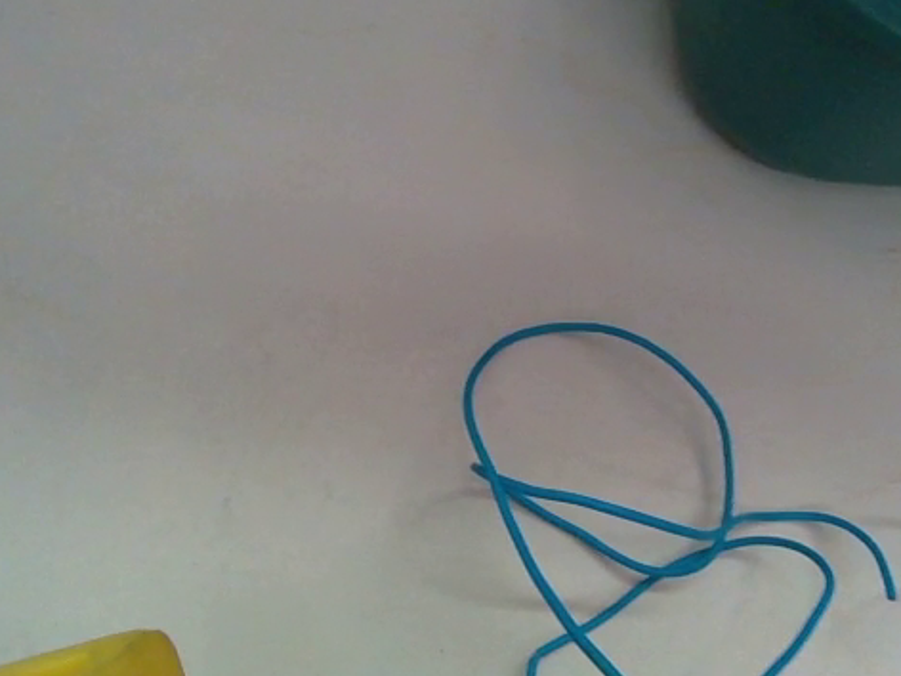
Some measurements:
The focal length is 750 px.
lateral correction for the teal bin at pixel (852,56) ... Right: 52mm.
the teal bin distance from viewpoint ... 132mm.
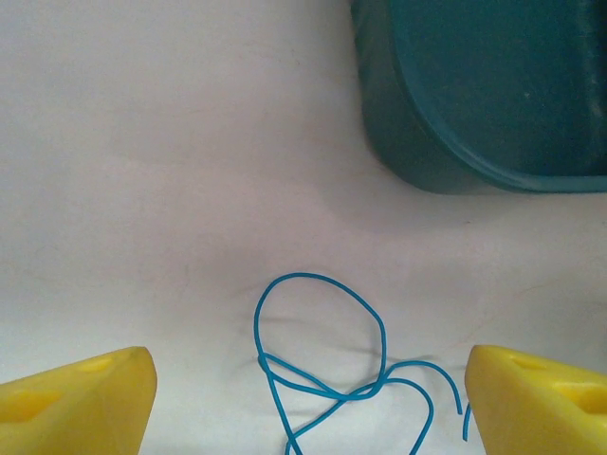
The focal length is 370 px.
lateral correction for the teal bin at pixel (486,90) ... Right: 92mm.
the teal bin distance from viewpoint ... 191mm.
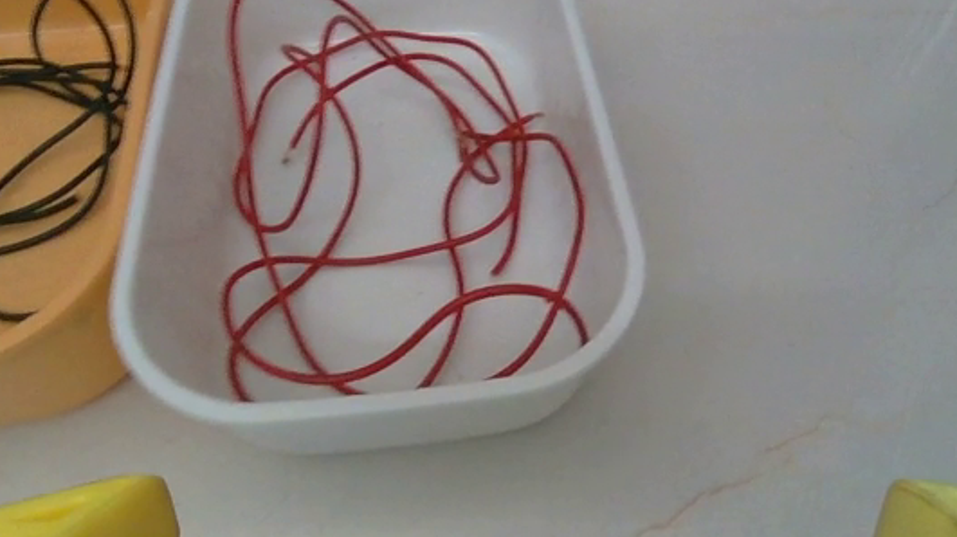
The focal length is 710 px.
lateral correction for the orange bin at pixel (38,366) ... Left: 150mm.
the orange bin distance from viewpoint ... 217mm.
